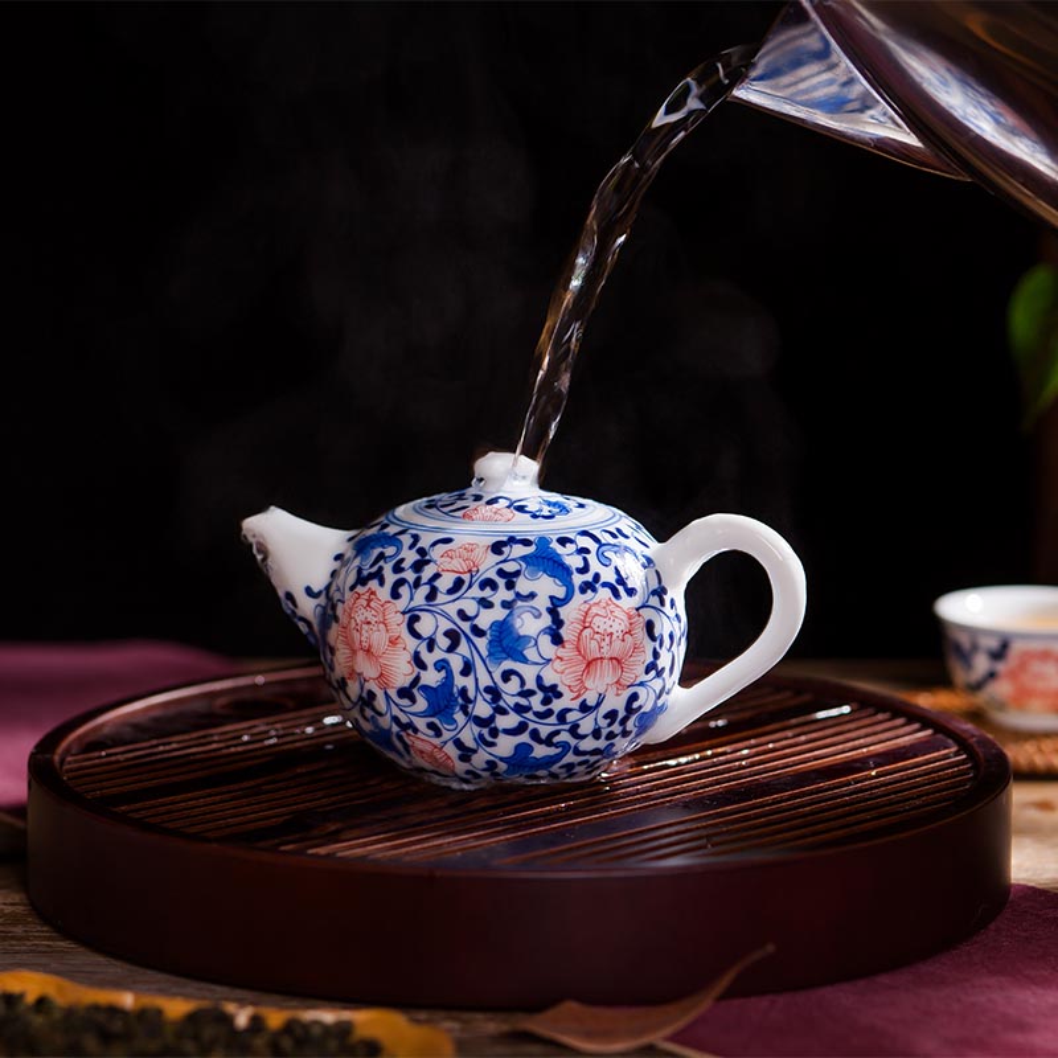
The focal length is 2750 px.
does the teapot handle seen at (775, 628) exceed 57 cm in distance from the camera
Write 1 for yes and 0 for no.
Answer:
1
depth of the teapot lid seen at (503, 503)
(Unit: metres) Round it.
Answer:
0.79 m
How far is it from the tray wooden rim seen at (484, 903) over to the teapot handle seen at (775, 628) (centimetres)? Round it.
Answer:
13 cm
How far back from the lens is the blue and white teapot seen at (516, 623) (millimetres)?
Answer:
756 mm
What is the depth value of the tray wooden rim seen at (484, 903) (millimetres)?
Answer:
705 mm
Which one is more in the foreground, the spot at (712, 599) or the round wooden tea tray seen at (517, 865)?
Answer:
The round wooden tea tray seen at (517, 865)
